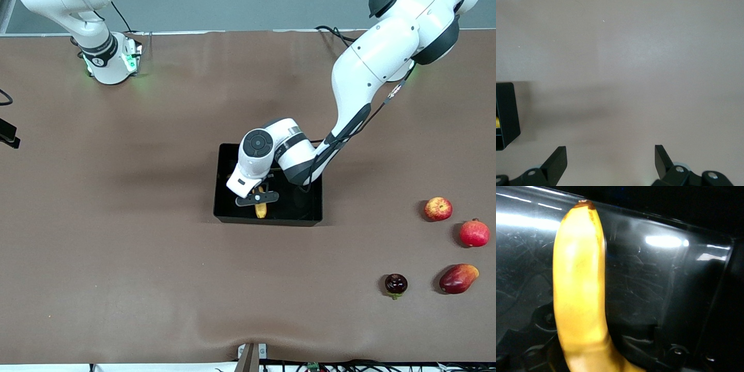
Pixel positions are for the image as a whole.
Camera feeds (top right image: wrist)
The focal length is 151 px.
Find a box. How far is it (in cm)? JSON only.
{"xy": [506, 112], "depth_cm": 52.3}
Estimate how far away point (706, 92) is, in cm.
59.3
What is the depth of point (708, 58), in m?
0.570
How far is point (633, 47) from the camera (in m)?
0.566
